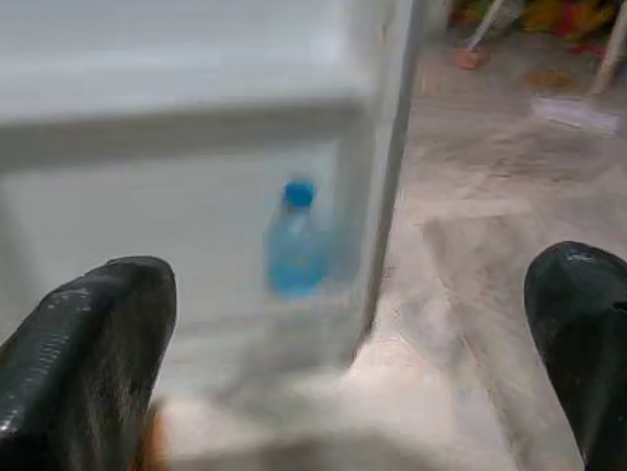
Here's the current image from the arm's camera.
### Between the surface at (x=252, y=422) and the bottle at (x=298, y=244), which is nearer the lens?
bottle at (x=298, y=244)

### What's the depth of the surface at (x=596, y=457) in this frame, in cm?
8.0

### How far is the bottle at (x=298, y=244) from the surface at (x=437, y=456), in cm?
55.4

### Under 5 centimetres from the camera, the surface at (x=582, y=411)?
nope

